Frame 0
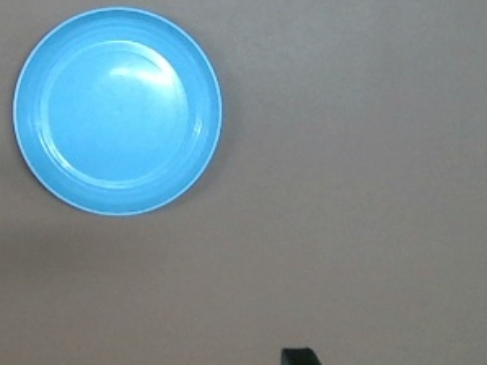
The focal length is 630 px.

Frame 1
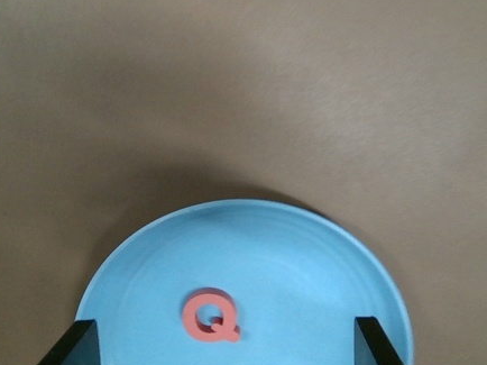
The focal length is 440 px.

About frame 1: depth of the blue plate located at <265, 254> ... 0.259 meters
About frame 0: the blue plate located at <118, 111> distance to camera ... 0.600 meters
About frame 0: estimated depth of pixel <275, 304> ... 0.661 meters
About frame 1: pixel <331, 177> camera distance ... 0.254 meters
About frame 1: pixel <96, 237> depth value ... 0.264 meters
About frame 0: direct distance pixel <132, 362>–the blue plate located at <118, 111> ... 0.255 meters
